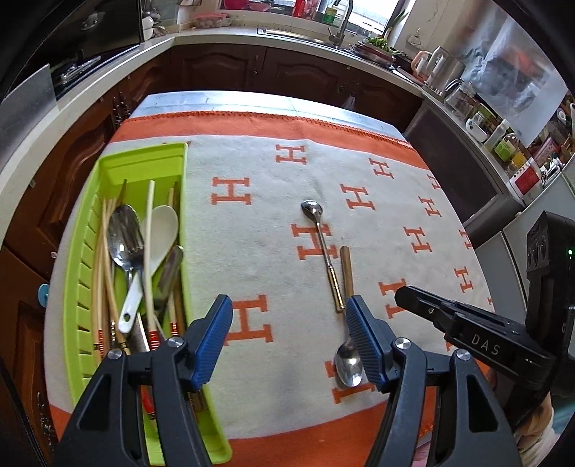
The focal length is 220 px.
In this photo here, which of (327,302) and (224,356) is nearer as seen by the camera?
(224,356)

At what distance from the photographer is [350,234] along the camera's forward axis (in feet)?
0.84

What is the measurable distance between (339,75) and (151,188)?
85.6cm

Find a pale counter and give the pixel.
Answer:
(251, 36)

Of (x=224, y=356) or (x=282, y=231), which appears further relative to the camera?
(x=282, y=231)

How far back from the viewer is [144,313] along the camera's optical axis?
15.1 cm

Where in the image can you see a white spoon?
(158, 237)

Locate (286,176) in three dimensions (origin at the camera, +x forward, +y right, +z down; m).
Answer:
(0.282, 0.001, -0.088)

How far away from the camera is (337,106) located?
2.637ft

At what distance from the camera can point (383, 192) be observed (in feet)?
1.05

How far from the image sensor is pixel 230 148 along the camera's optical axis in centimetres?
28.6

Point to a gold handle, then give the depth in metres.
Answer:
(333, 282), 0.217 metres

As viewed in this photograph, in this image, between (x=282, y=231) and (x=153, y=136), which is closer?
(x=282, y=231)

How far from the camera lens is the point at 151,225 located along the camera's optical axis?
0.18 m

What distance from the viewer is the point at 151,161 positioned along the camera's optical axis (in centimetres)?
21.0

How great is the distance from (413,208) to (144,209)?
1.271ft

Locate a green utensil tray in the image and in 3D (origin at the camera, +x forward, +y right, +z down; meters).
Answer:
[142,161], at (0.206, -0.168, -0.096)

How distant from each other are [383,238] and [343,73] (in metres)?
0.79

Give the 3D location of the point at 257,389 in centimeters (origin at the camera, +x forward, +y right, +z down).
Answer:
(15.2, -2.4, 12.0)

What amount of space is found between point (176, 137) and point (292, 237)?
23.6 centimetres

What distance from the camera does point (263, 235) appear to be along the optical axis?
0.23 m
